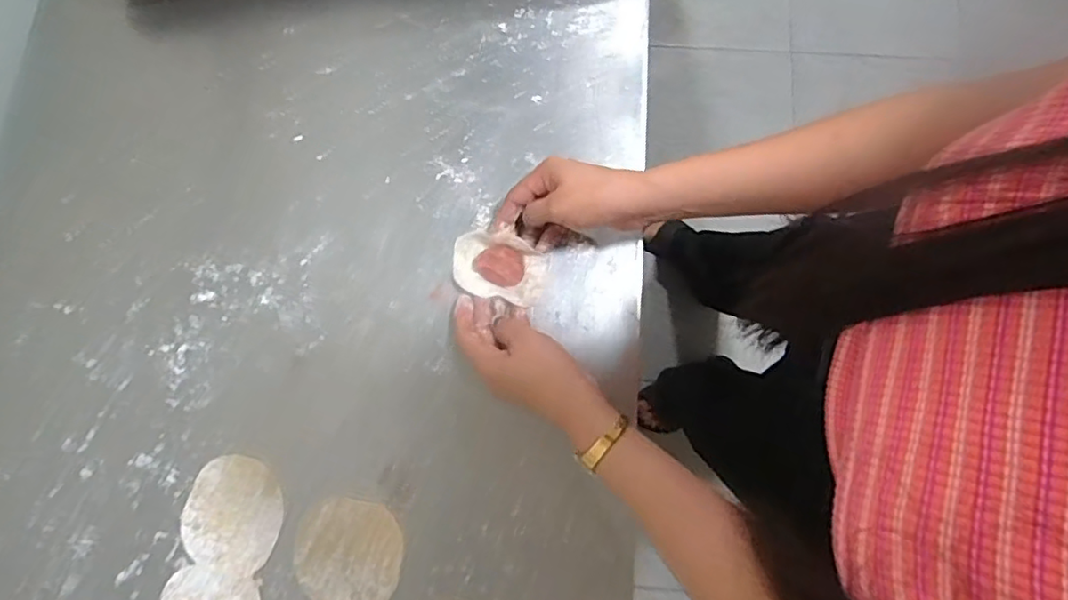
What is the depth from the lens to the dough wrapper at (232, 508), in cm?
47.3
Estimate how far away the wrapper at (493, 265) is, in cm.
49.7
